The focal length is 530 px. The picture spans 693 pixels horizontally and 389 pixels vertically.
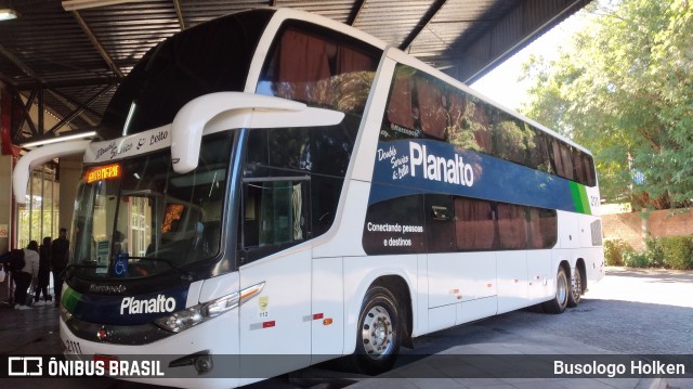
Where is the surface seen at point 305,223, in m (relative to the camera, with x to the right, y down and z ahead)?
(-0.42, 0.30, 5.48)

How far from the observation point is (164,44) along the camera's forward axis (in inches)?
251

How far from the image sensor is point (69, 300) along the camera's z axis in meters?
5.48

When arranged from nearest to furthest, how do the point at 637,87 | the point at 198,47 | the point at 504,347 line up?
the point at 198,47
the point at 504,347
the point at 637,87

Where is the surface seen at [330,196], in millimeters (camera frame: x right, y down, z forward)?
(-172, 24, 5836)

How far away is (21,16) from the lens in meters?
9.27

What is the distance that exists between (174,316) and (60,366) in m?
3.08

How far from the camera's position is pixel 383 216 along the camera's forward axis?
21.7 feet

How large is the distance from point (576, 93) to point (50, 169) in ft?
73.1

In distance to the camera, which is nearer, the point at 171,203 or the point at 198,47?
the point at 171,203

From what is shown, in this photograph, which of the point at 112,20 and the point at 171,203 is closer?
the point at 171,203

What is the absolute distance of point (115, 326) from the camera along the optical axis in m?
4.86

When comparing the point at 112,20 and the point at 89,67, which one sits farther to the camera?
the point at 89,67

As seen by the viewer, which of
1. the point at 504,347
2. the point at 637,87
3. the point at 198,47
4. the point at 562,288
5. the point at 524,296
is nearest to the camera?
the point at 198,47

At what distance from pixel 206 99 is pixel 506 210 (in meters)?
6.77

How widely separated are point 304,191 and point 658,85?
2016cm

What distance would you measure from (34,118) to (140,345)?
49.5ft

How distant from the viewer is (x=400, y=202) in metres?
6.97

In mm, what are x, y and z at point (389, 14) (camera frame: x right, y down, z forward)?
(936, -3936, 11688)

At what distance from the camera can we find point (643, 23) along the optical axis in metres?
20.9

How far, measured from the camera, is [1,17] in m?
8.78

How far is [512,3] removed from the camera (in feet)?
38.7

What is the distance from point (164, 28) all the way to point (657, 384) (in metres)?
10.6
